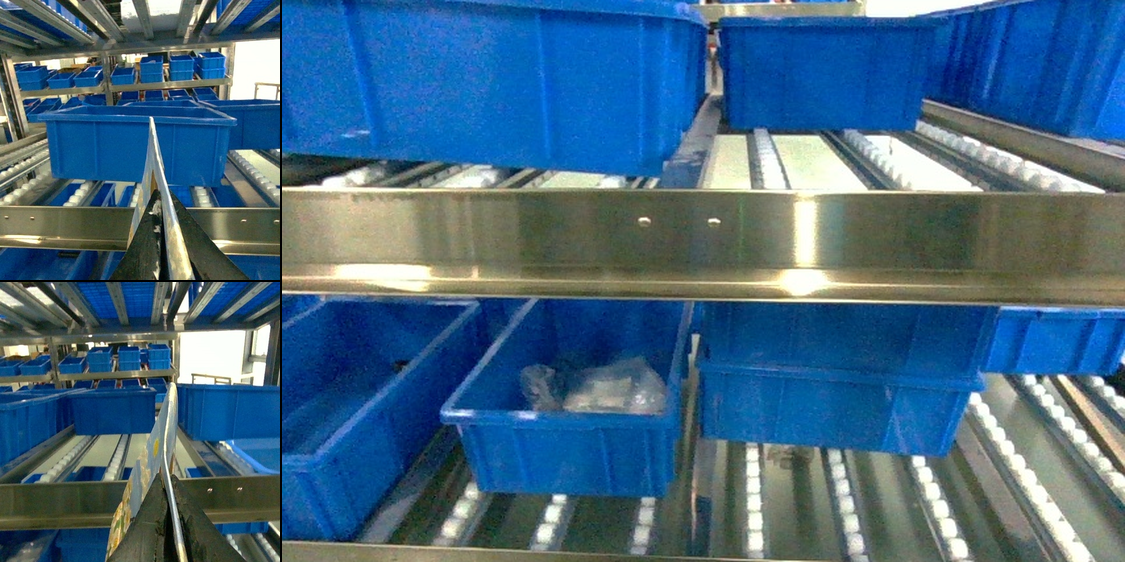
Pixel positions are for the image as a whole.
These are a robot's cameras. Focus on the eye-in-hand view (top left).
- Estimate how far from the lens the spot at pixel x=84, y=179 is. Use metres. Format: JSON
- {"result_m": 0.630}
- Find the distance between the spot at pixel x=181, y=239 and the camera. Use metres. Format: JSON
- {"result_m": 0.069}
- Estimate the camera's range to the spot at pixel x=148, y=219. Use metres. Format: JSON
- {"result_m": 0.077}
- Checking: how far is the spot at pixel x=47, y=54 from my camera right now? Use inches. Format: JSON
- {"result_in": 49.4}
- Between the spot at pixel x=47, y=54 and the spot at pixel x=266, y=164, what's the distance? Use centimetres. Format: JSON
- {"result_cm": 117.0}
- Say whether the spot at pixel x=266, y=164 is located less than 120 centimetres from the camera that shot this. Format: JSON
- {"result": true}
